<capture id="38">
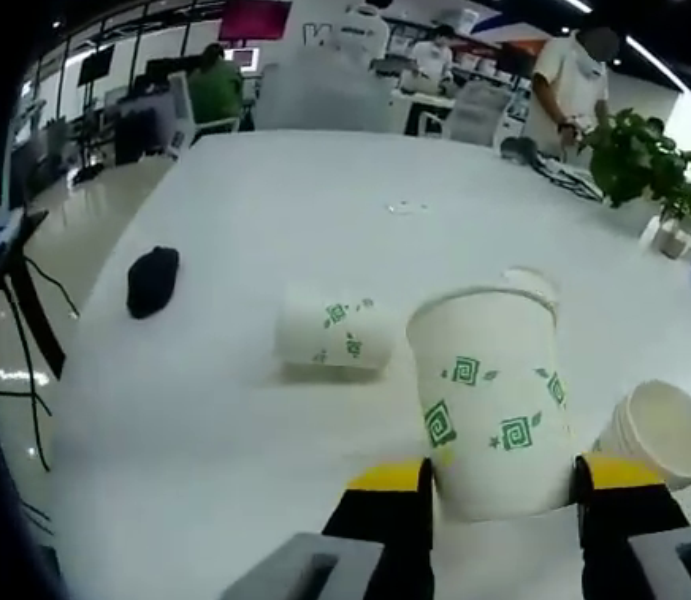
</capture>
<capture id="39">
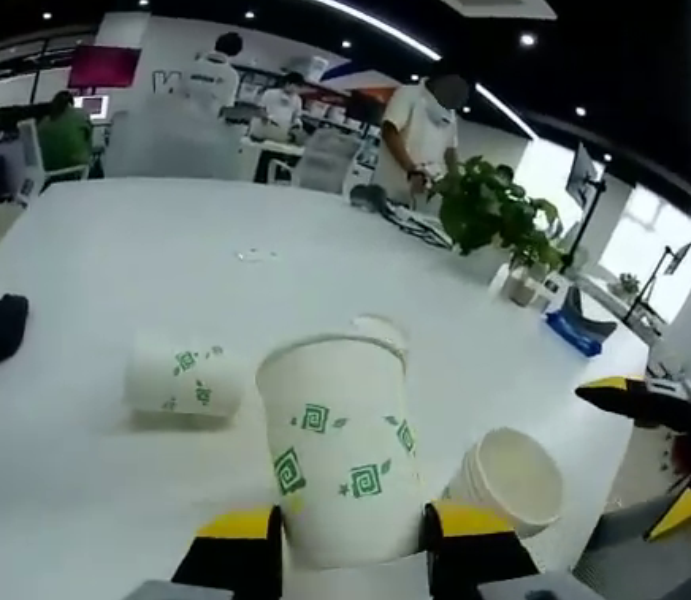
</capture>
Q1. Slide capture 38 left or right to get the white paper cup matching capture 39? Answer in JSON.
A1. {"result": "left"}

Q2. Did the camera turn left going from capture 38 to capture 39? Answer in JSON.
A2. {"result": "no"}

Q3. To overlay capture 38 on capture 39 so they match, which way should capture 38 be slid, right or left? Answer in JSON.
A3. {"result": "left"}

